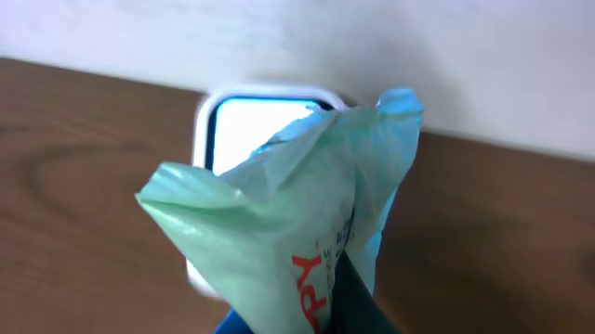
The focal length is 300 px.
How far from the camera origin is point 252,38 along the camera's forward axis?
0.20m

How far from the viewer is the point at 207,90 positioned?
25.9 cm

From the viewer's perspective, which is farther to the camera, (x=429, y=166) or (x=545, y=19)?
(x=429, y=166)

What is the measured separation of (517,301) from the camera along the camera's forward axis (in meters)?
0.20

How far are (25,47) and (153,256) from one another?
0.724ft

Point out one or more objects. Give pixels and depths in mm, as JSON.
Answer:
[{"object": "white barcode scanner", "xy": [248, 121], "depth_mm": 159}, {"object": "pale green plastic packet", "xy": [289, 213], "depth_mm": 70}]

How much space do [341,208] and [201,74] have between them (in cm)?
20.0

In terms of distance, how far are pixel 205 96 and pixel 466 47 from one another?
0.659 ft

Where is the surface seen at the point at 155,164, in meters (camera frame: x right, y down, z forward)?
(-0.112, -0.001, 0.243)

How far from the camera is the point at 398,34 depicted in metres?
0.17

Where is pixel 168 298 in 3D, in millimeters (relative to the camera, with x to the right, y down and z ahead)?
(-85, 89, 201)

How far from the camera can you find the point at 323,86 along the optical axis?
222 millimetres

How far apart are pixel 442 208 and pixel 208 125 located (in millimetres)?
184

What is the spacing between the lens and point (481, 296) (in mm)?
206

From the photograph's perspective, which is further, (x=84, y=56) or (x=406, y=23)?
(x=84, y=56)

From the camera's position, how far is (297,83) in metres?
0.23

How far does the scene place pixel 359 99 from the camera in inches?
8.91

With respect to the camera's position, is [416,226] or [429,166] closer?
[416,226]
